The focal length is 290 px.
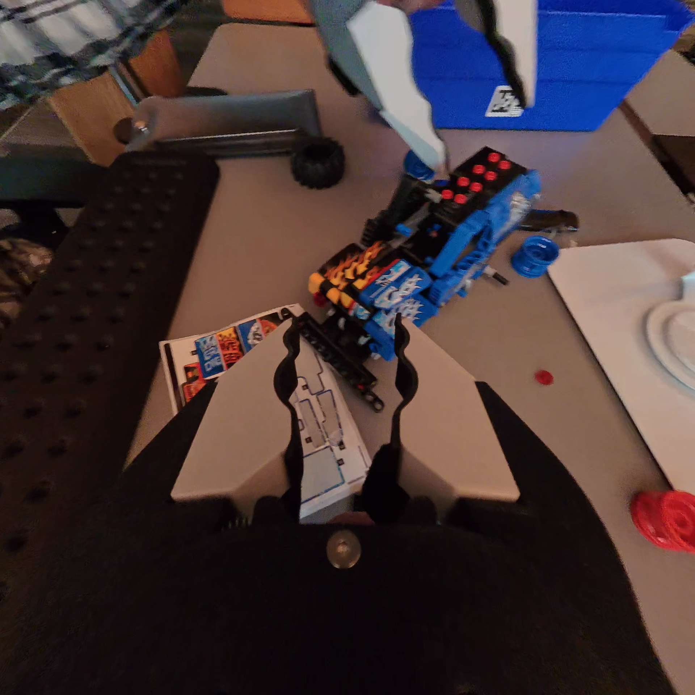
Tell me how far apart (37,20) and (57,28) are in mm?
11

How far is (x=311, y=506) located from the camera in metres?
0.173

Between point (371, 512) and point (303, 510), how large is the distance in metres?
0.040

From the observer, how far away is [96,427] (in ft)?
0.561

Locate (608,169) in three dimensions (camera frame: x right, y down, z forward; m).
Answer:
(0.298, -0.204, 0.333)

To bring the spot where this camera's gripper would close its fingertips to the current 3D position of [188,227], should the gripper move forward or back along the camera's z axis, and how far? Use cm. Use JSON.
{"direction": "forward", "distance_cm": 10.2}

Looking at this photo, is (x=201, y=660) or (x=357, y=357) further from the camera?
(x=357, y=357)

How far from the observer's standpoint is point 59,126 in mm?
1509

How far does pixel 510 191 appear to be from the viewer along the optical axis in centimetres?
17.0

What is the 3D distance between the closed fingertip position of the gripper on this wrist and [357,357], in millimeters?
53

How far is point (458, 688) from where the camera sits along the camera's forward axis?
3.7cm

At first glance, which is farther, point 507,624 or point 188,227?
point 188,227

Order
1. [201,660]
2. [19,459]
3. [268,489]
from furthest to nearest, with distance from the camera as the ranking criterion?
[19,459], [268,489], [201,660]

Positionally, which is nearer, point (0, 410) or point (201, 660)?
point (201, 660)

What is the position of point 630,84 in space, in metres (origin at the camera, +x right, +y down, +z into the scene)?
(0.309, -0.287, 0.319)

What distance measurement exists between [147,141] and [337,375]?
13.17 inches

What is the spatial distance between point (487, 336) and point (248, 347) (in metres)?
0.184

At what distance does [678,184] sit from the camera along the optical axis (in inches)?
13.49

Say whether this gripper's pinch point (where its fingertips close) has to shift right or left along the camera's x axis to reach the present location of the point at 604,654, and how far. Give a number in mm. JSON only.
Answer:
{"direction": "right", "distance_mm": 34}

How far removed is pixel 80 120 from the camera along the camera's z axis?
52.9cm

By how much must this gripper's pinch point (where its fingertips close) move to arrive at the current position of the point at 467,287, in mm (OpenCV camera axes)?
(99, -35, 91)

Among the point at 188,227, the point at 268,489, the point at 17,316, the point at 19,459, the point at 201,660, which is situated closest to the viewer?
the point at 201,660

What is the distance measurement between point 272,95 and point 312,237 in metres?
0.219

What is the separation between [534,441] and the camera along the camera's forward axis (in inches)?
2.90

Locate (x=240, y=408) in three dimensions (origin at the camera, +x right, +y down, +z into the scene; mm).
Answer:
(-30, 17, 82)

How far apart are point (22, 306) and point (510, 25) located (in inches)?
13.60

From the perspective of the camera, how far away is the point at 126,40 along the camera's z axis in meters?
0.233
